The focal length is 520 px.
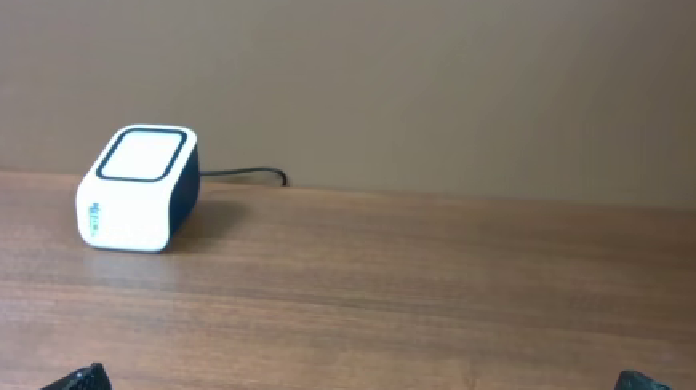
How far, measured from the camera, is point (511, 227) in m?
0.567

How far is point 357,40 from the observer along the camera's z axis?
574mm

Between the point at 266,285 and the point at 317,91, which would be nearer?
the point at 266,285

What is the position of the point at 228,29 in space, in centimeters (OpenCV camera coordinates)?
(-13.2, -18.3, 58.0)

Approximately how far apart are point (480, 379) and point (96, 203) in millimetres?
367

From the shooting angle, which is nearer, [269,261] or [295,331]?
[295,331]

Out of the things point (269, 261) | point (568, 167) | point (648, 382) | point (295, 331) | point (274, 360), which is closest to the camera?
point (648, 382)

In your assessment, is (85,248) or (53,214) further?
(53,214)

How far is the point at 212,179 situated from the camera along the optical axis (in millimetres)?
661

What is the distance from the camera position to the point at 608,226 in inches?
22.81

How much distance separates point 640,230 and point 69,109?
2.240ft

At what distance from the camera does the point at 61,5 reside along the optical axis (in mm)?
583

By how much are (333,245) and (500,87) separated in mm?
261

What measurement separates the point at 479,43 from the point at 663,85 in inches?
8.36

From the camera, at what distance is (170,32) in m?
0.587

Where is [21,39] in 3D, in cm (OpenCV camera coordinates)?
(-37.4, -17.9, 60.3)

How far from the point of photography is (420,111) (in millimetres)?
602

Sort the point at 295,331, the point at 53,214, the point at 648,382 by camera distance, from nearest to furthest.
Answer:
the point at 648,382
the point at 295,331
the point at 53,214

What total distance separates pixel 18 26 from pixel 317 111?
352 mm

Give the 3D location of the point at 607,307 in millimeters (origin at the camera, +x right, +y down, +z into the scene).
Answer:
(222, 97, 435)

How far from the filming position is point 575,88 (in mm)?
577

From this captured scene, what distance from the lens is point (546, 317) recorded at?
1.381 feet

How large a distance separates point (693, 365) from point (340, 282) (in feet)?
0.925
